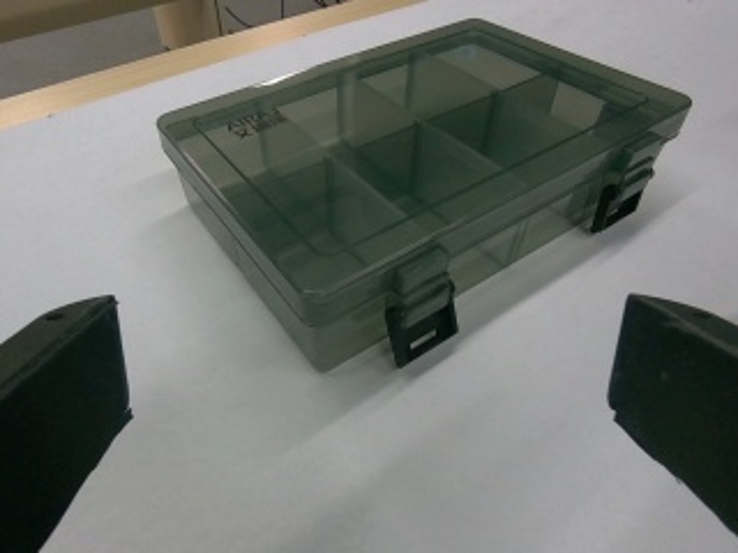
**Question:** Estimate depth: point (167, 406). Round it.
**Answer:** approximately 17 centimeters

**Question:** Estimate depth: point (160, 505). Round it.
**Answer:** approximately 15 centimeters

**Question:** Estimate depth: point (51, 56). Round it.
**Answer:** approximately 199 centimeters

